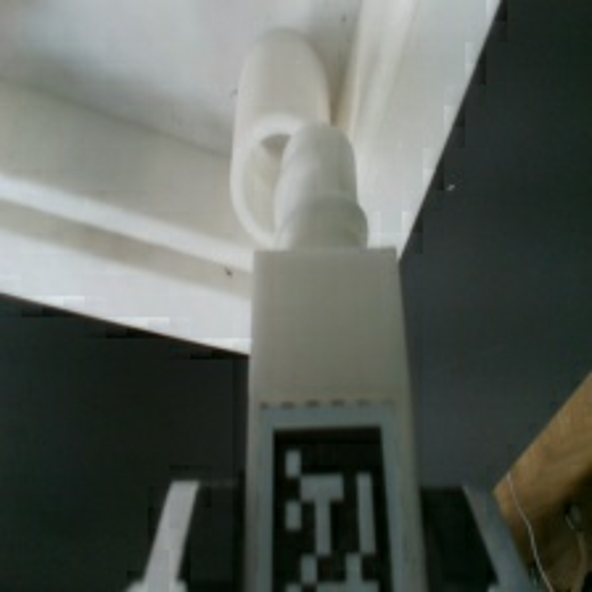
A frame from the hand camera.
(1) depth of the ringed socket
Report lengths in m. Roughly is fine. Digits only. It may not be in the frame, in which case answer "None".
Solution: 0.12
